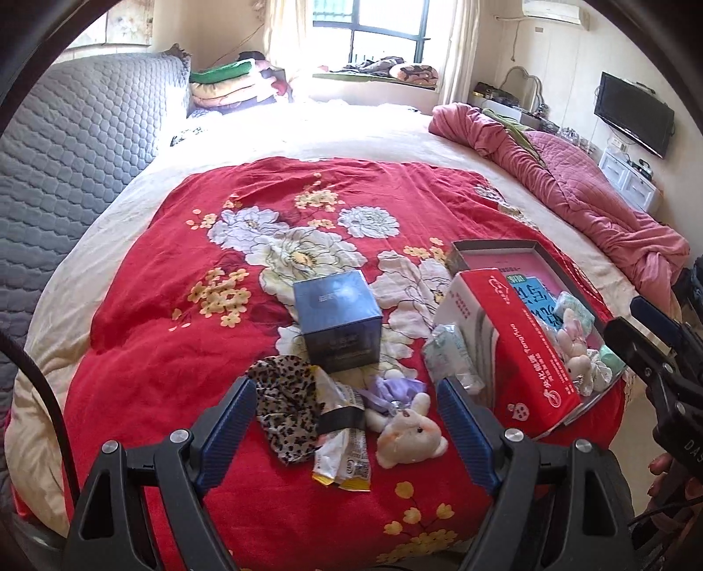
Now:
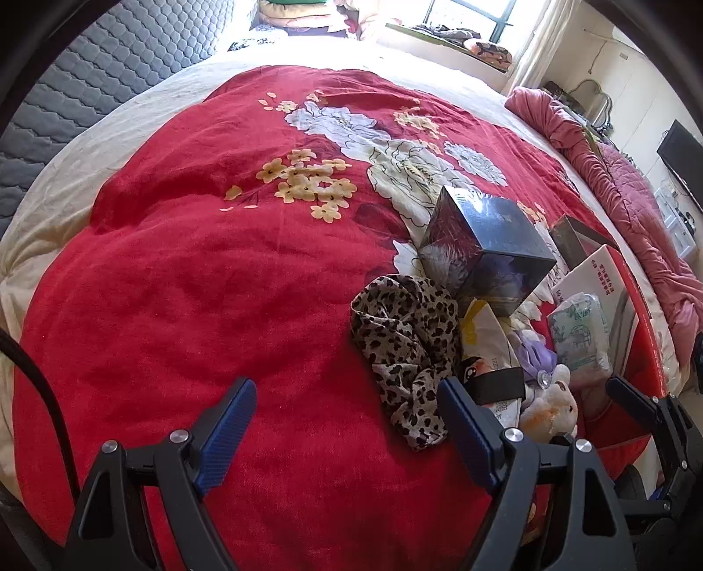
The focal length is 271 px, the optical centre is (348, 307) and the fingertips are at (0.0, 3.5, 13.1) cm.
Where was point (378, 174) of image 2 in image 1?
[268, 275]
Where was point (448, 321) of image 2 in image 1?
[303, 381]
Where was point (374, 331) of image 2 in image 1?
[253, 396]
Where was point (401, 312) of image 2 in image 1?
[272, 381]
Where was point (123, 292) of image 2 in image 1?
[122, 392]
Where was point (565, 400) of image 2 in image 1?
[408, 424]
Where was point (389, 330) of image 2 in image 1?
[260, 395]
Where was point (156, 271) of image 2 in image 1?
[138, 378]
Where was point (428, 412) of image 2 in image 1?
[290, 442]
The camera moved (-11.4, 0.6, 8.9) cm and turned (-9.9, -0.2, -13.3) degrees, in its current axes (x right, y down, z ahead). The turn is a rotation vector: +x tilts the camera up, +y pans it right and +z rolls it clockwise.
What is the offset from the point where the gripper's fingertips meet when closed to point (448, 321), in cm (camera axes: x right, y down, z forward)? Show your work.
Same point in image 1: (303, 381)
Lens distortion: small
With the camera's turn undone = (303, 381) rotated by (9.9, 0.2, 13.3) degrees = (295, 321)
Shift in x = 295 - 448 = -153 px
Pixels from centre = 295 - 348 = -53 px
Depth = (focal length · move right - pixels from centre · move ahead) / shift = (271 · (-11.4) - (-53) · 8.9) / (-153) = (-3089.4 - (-471.7)) / (-153) = -2617.7 / (-153) = 17.1 cm
Right of the camera ≈ 6.6 cm
Down from the camera ≈ 0.9 cm
Offset = (right, down, depth) - fingertips = (6.6, 0.9, 17.1) - (0.0, 3.5, 13.1) = (6.6, -2.6, 4.0) cm
Between the fingers? no
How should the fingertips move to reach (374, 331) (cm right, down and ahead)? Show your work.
Same point in image 1: (253, 396)
Lens distortion: too large to triangulate
Estimated depth ≈ 15.1 cm
Right of the camera = (x - centre x) · depth / focal length = (374 - 348) · 15.1 / 271 = 1.4 cm
Down from the camera = (y - centre y) · depth / focal length = (331 - 307) · 15.1 / 271 = 1.3 cm
Offset = (right, down, depth) - fingertips = (1.4, 1.3, 15.1) - (0.0, 3.5, 13.1) = (1.4, -2.2, 2.0) cm
Between the fingers? no
